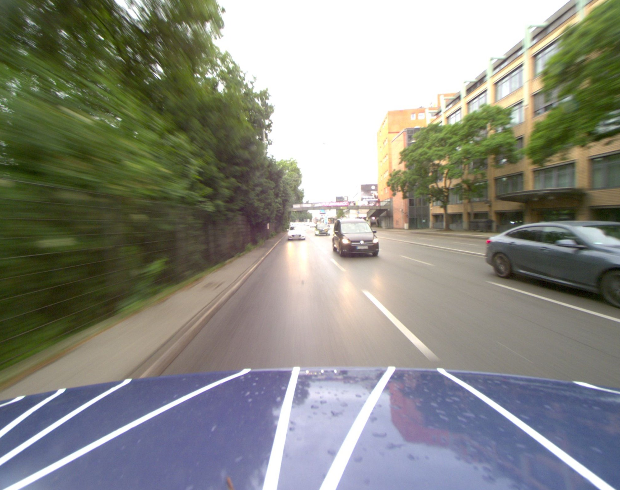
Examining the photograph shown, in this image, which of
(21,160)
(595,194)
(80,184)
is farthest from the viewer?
(595,194)

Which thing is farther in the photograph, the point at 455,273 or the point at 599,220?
the point at 599,220

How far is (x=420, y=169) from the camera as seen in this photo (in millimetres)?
36855

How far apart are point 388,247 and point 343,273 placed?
9.54 m

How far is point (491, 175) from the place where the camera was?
3707 cm

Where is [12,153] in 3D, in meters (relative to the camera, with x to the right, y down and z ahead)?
(-3.54, -1.09, 3.10)

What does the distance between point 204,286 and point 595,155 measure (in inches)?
1290

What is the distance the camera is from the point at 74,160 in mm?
4059

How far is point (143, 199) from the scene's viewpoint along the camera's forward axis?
5.92 m

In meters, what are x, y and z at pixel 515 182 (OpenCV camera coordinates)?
(24.33, -7.48, 34.24)

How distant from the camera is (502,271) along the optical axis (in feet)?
24.6

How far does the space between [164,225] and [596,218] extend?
111ft

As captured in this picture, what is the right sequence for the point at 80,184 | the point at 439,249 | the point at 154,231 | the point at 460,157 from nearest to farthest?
1. the point at 80,184
2. the point at 154,231
3. the point at 439,249
4. the point at 460,157

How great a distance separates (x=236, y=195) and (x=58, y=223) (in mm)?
7884

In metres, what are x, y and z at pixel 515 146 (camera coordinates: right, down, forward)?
(19.74, -9.54, 27.56)

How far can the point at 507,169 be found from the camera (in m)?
34.5

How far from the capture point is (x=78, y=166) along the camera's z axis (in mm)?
4381

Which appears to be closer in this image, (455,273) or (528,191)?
(455,273)

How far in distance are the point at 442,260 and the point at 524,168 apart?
28684 mm

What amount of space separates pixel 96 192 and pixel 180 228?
309 centimetres

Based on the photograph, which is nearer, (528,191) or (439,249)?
(439,249)

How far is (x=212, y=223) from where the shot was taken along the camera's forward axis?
29.7ft

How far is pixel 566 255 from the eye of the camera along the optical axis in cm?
587
